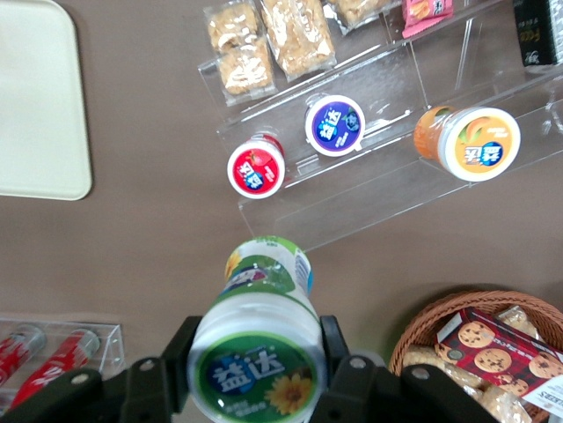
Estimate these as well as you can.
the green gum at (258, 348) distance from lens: 12.0 centimeters.
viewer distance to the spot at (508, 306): 52.3 centimeters.
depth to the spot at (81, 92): 46.6 centimeters.
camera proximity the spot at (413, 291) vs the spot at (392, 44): The spot at (392, 44).
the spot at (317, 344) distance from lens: 12.3 centimeters.
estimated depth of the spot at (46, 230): 53.6 centimeters.
